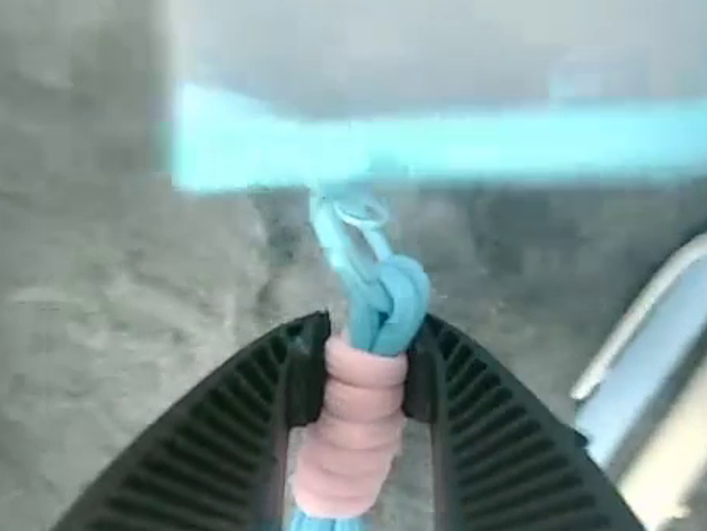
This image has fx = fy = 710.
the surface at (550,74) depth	0.143 metres
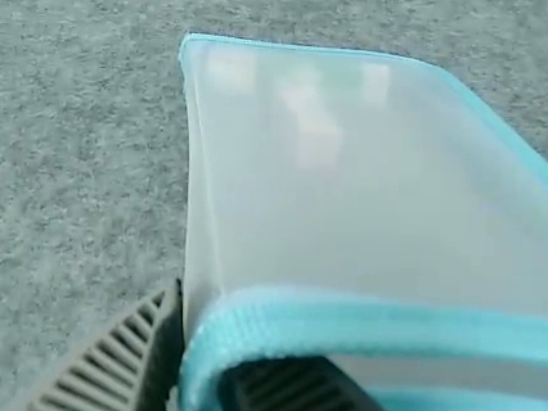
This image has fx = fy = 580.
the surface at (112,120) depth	0.264 metres
